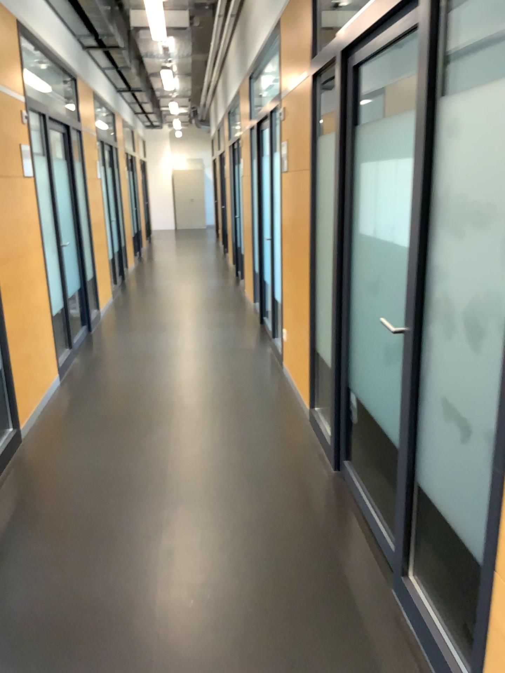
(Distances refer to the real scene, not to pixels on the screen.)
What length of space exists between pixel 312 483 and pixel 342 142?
1688mm

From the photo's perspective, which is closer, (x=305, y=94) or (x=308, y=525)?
(x=308, y=525)

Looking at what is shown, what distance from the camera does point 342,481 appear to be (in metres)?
2.90

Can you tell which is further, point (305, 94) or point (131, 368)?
point (131, 368)

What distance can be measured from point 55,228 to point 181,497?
2906 mm

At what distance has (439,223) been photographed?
1.67 metres

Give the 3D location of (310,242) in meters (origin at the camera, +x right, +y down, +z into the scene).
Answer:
(0.38, -0.56, 3.62)

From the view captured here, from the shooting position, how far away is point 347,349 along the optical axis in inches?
114

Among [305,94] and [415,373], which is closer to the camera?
[415,373]

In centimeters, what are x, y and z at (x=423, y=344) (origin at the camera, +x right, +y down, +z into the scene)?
(56, 5, 184)

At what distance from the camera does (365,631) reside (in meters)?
1.96

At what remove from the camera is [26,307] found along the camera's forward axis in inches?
140

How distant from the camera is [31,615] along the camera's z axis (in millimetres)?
2053

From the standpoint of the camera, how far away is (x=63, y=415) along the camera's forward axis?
3779 millimetres

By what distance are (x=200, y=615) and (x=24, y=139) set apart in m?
3.04

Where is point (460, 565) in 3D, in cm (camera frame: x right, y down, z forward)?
(79, 90, 214)

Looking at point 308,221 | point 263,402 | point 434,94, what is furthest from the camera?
point 263,402

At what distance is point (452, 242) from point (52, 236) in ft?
12.7

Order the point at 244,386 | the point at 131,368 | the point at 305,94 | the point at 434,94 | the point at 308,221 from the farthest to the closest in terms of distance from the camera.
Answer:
the point at 131,368 > the point at 244,386 > the point at 308,221 > the point at 305,94 > the point at 434,94

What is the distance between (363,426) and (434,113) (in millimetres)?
1896

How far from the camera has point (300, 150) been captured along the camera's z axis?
353cm

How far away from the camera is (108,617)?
204 centimetres

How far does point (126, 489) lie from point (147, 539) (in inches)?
17.7
